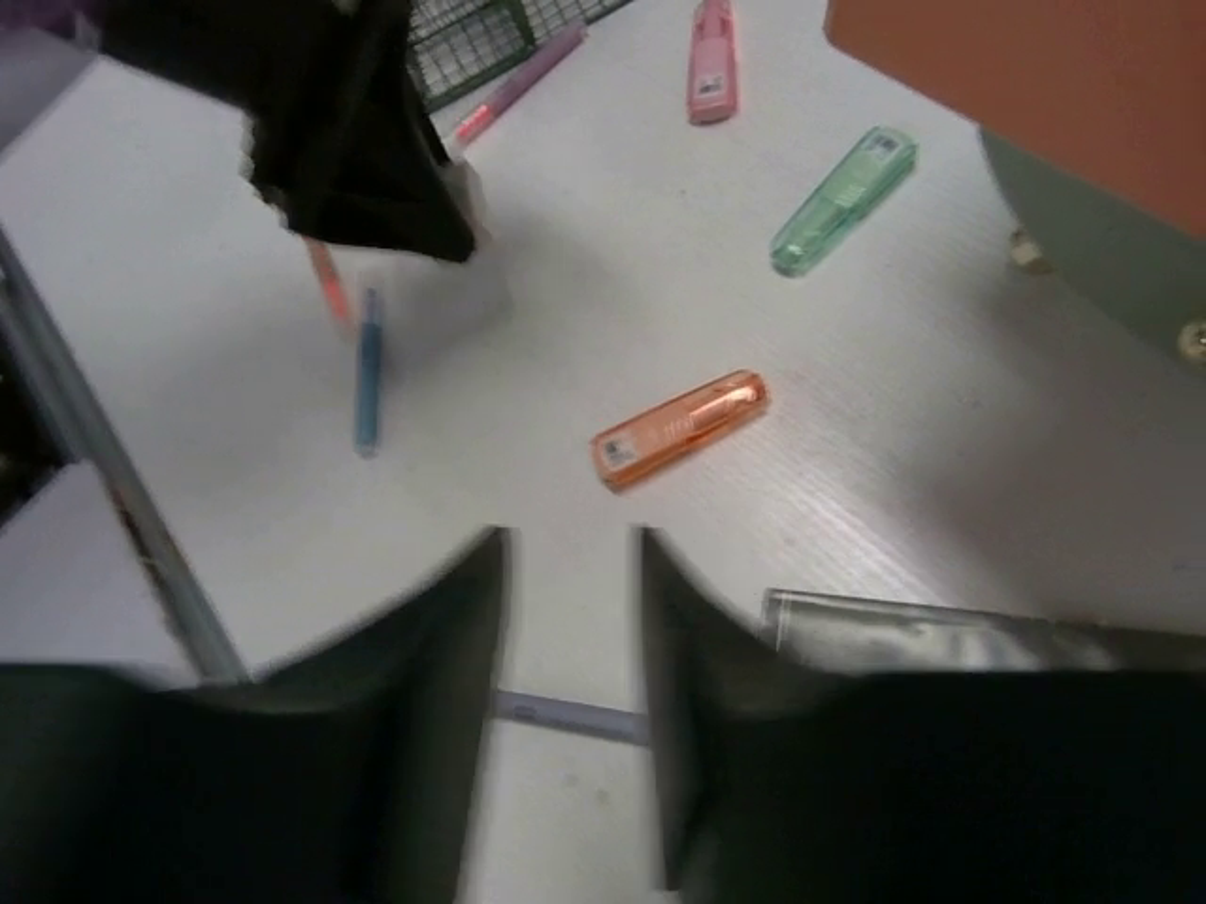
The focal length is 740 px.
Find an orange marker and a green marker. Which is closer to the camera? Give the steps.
Orange marker: at (332, 287), depth ≈ 45.4 cm
Green marker: at (877, 164), depth ≈ 34.7 cm
Compare the depths: 34.7 < 45.4
Answer: green marker
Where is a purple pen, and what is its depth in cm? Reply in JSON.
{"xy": [571, 36], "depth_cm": 45.7}
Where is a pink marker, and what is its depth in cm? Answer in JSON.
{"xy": [713, 42], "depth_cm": 40.9}
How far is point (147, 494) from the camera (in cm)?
45.2
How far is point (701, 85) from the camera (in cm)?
40.0
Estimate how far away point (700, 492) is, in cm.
33.5
